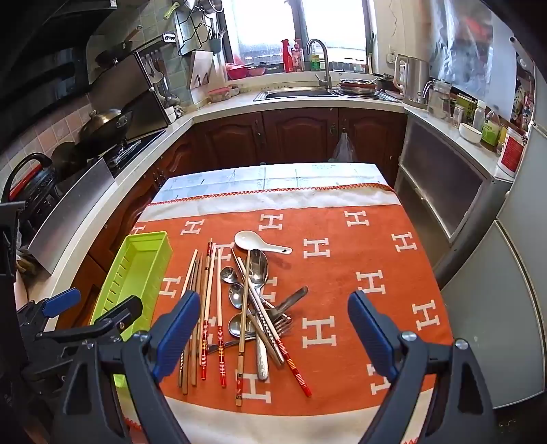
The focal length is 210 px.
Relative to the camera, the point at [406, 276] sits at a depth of 30.0 cm.
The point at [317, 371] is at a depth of 22.5 cm.
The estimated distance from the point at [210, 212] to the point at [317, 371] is 38.8 cm.
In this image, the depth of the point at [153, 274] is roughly 31.7 cm.
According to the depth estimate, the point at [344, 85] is 91.5 cm from the camera.
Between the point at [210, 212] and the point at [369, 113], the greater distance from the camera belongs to the point at [369, 113].
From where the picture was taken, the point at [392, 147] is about 93.0 cm away.
